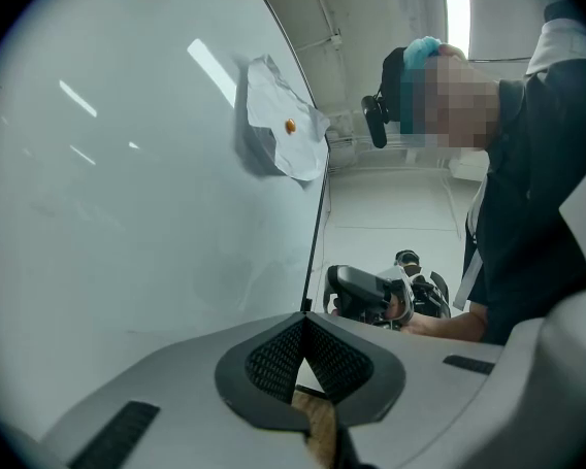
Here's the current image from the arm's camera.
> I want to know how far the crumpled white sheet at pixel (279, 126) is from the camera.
Roughly 26 cm from the viewpoint.
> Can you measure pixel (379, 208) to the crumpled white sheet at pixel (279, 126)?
My estimate is 199 cm.
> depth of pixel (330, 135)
Pixel (330, 135) sits about 171 cm away.
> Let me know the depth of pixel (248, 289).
Around 22 cm.
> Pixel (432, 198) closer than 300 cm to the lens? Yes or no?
yes
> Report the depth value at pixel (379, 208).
187 cm.
